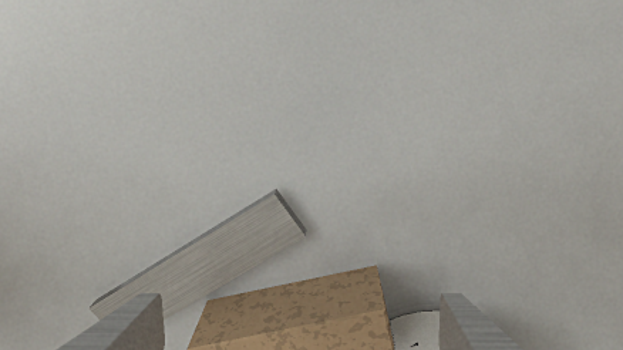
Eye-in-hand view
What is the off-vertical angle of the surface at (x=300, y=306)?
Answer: around 0 degrees
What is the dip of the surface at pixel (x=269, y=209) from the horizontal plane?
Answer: around 1 degree
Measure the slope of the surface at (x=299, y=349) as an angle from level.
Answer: around 0 degrees
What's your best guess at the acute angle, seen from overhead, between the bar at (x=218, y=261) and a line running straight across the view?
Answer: around 34 degrees
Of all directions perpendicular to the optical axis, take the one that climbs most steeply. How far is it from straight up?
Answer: around 69 degrees
